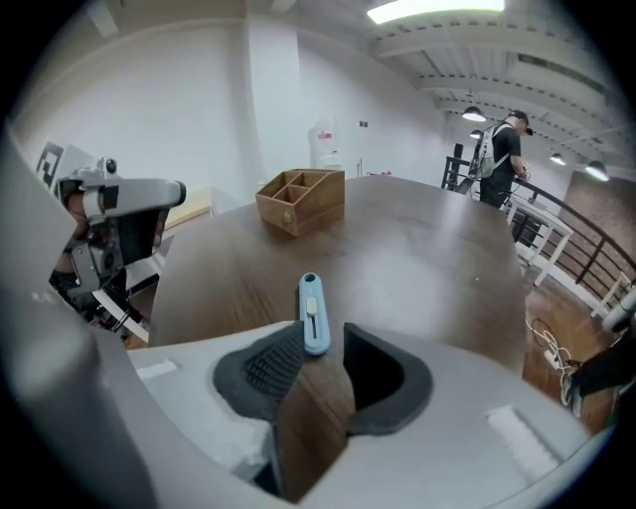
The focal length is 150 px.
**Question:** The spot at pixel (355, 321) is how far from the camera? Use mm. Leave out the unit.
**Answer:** 150

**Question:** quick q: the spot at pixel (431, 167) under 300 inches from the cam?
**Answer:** yes

